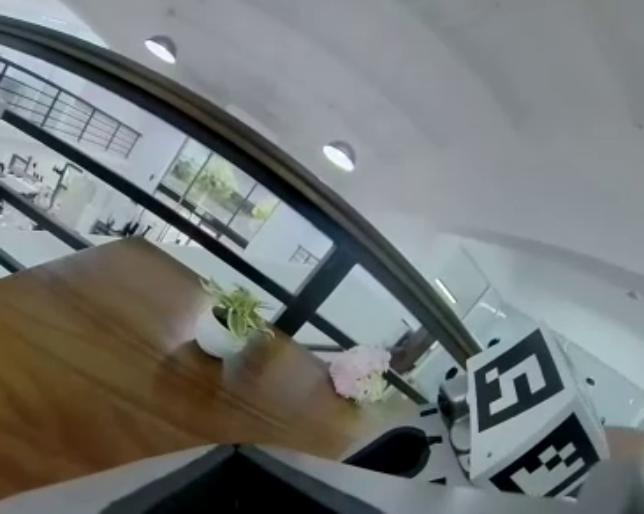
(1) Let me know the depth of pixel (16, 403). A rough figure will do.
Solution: 6 cm
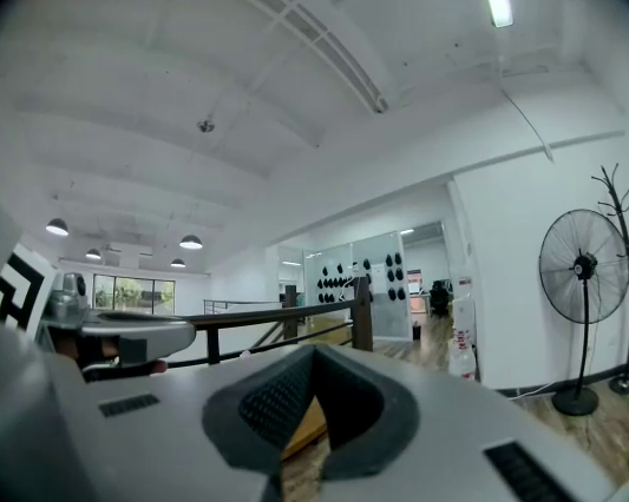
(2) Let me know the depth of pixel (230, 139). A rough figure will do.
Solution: 268 cm
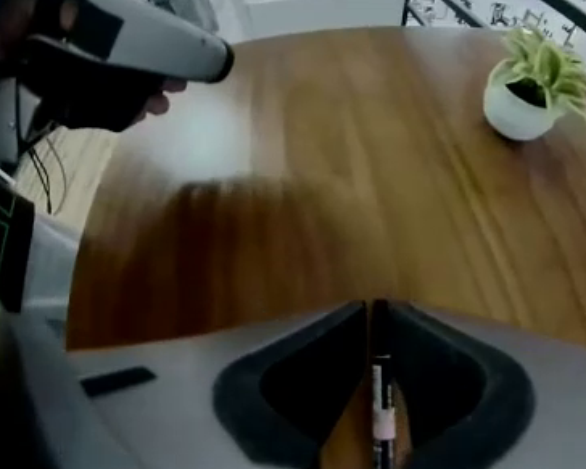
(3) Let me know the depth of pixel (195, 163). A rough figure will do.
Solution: 20 cm
